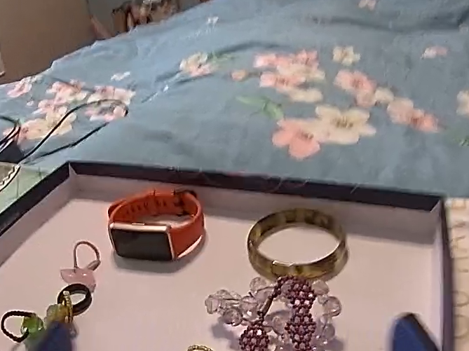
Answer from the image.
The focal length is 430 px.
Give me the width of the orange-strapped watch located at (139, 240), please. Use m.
0.062 metres or so.
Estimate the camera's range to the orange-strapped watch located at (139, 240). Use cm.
26.8 centimetres, roughly.
